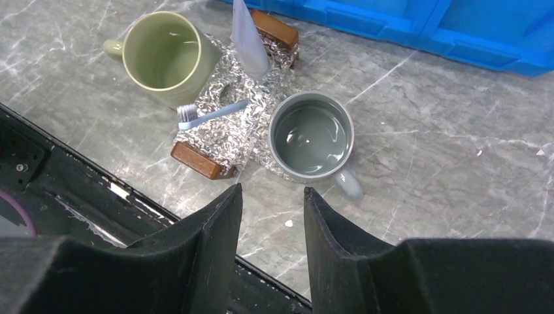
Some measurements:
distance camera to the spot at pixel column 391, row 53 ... 38.0 cm
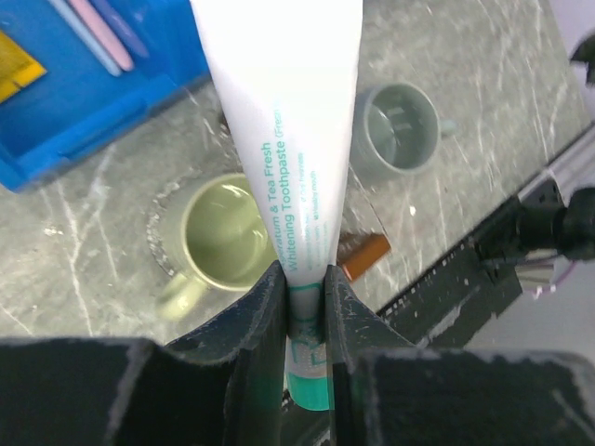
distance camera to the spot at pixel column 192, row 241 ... 37.9 cm
